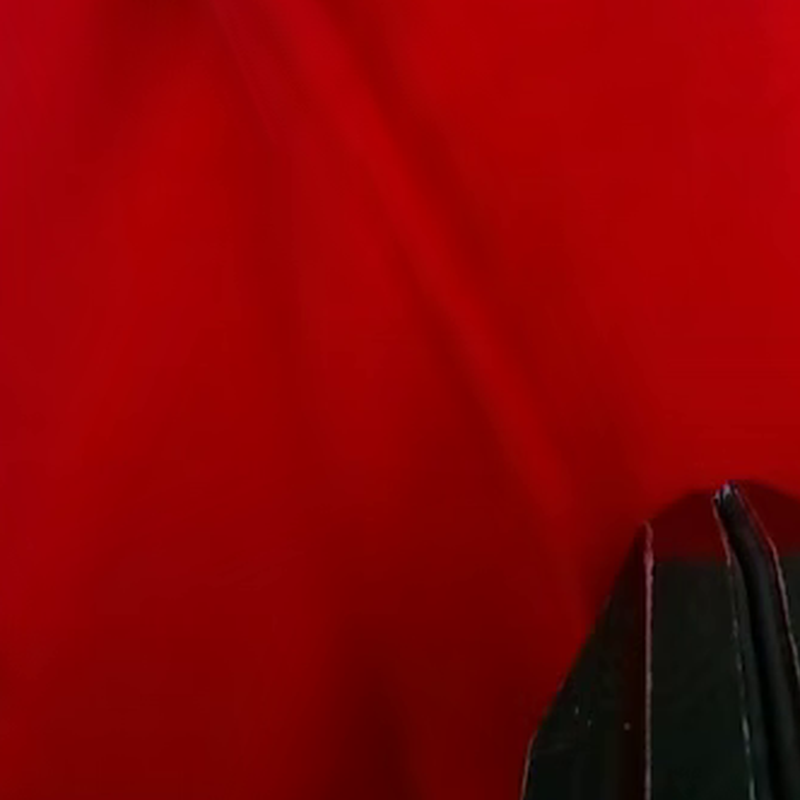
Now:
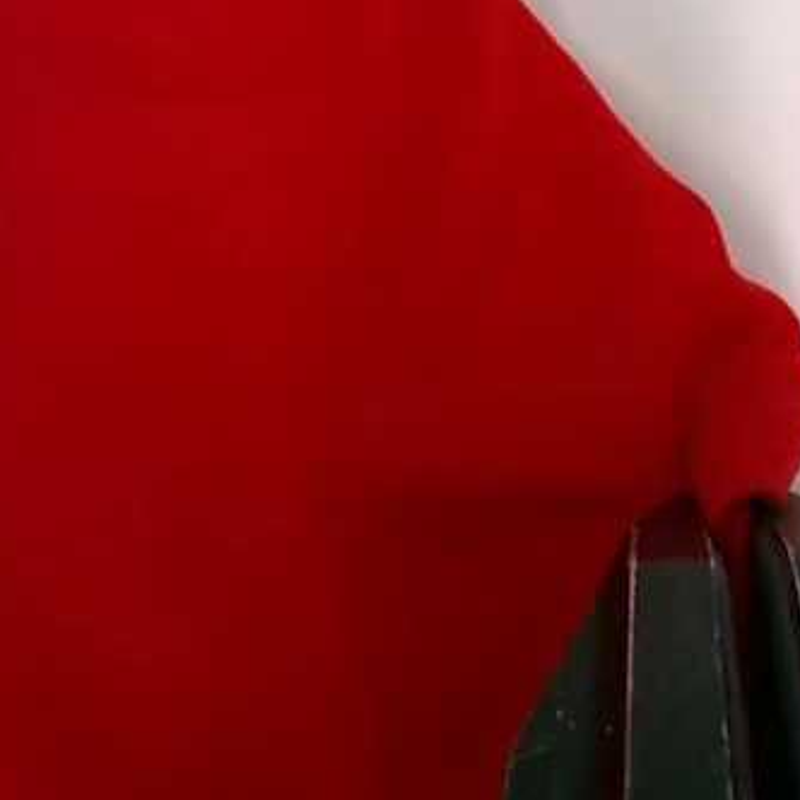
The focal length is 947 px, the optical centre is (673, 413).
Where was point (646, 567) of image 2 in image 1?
on the gripper
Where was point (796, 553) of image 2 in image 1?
on the gripper
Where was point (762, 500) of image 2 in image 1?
on the gripper
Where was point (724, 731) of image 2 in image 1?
on the gripper
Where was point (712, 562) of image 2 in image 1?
on the gripper
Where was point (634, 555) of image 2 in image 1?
on the gripper
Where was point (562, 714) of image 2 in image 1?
on the gripper
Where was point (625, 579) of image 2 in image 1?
on the gripper
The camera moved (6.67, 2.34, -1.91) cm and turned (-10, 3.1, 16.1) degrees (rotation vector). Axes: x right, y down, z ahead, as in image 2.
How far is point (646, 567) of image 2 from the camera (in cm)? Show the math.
Match in image 1: it moves with the camera, so can't triangulate
Estimated depth ≈ 7.3 cm
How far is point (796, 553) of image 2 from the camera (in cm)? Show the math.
Match in image 1: it moves with the camera, so can't triangulate
Estimated depth ≈ 7.4 cm
